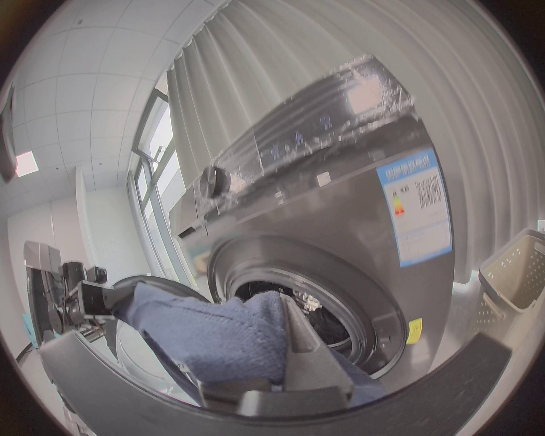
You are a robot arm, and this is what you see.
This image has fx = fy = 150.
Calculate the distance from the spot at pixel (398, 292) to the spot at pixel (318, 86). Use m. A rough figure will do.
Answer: 0.26
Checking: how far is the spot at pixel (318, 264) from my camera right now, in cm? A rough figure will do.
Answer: 19
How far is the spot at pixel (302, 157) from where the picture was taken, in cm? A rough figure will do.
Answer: 15
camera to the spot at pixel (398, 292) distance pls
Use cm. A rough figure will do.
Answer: 13
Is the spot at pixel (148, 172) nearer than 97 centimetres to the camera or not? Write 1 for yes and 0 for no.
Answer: 0
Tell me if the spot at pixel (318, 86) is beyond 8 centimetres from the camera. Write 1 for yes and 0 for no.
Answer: 1
